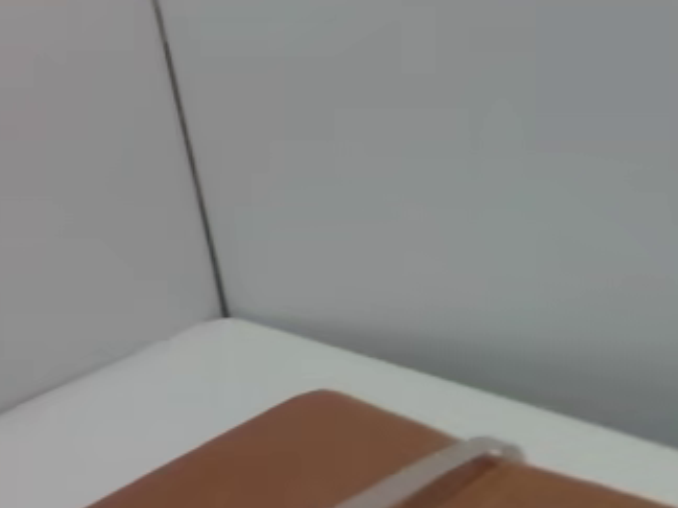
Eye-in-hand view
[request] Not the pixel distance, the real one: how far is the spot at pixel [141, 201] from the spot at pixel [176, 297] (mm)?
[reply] About 85 mm, straight-line.
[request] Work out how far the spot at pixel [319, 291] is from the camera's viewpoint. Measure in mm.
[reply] The camera is 928 mm from the spot at pixel [319, 291].
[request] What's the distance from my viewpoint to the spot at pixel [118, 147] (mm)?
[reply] Depth: 959 mm.
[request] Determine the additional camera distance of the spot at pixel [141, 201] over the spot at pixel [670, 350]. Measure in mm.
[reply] By about 279 mm.
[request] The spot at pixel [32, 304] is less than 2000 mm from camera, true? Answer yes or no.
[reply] Yes.
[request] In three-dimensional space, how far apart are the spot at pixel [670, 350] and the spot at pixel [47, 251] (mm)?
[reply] I'd say 461 mm.
